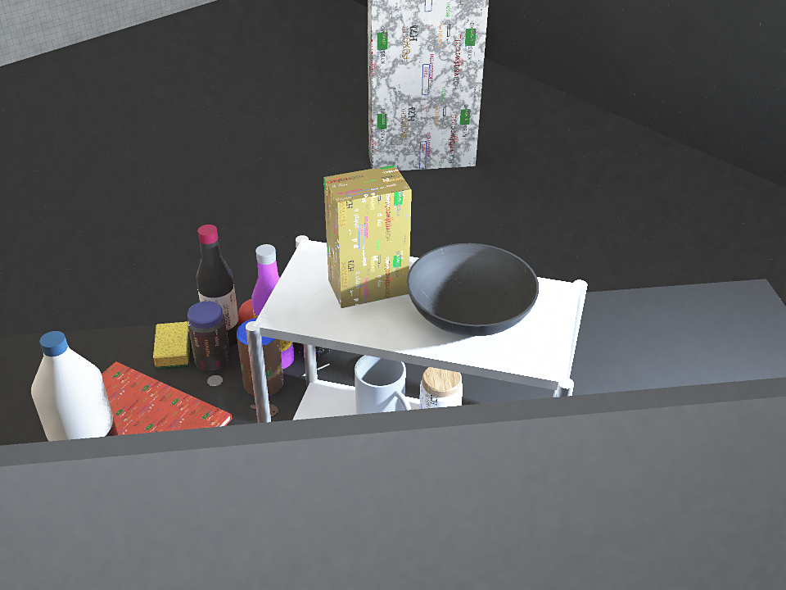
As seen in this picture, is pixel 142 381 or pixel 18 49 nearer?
pixel 142 381

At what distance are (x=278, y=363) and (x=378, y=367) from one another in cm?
16.7

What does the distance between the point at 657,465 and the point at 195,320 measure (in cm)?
88.9

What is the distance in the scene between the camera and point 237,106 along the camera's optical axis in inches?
147.07

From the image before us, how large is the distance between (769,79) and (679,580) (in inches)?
108.22

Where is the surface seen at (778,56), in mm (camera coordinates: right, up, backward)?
(1344, 833, -3088)

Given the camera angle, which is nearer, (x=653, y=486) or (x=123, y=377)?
(x=653, y=486)

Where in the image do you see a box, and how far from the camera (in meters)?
[368, 234], 1.102 meters

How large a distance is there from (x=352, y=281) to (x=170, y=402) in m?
0.456

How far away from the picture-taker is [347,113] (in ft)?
12.124

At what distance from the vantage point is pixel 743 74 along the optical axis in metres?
3.213

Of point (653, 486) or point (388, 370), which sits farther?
point (388, 370)

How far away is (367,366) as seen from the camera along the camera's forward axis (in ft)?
4.492

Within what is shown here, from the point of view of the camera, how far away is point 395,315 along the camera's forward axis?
1154mm

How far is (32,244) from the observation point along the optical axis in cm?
296.9

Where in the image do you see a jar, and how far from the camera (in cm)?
[208, 335], 143.7 cm

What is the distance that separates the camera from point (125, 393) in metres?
1.435

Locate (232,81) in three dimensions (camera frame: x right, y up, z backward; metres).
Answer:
(-0.711, 0.943, -3.911)

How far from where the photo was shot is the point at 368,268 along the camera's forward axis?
1136mm
